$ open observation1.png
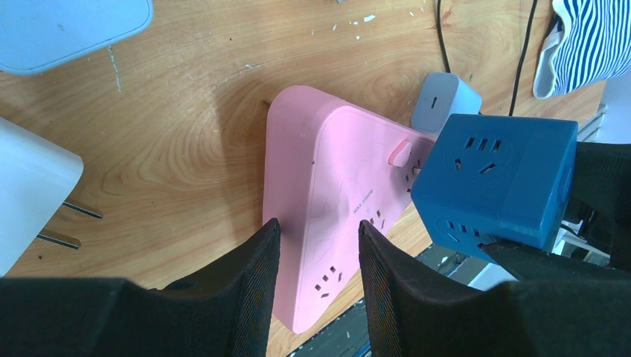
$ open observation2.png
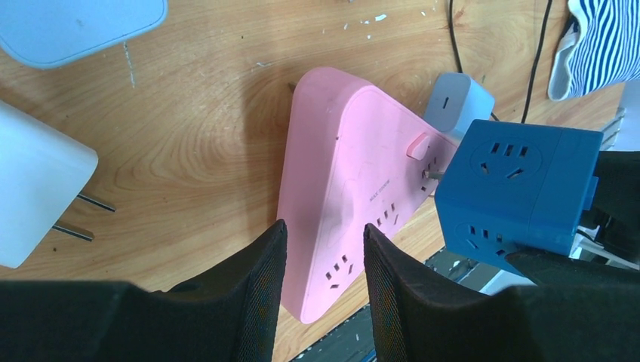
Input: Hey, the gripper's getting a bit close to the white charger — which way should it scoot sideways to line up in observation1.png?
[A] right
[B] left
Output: A
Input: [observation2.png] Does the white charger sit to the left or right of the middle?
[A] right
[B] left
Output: A
